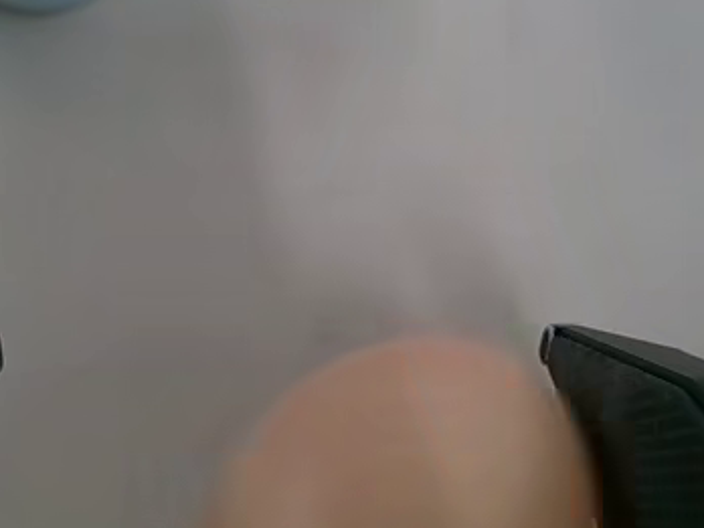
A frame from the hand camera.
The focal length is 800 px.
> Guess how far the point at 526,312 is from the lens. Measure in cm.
12.0
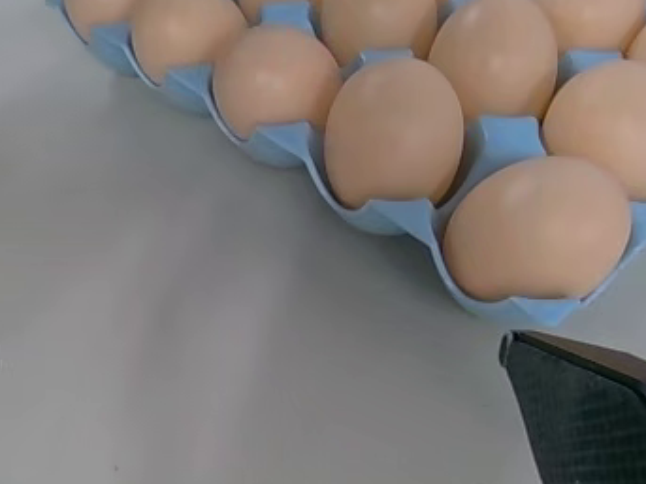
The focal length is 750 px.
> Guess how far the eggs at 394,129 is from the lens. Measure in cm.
20.8
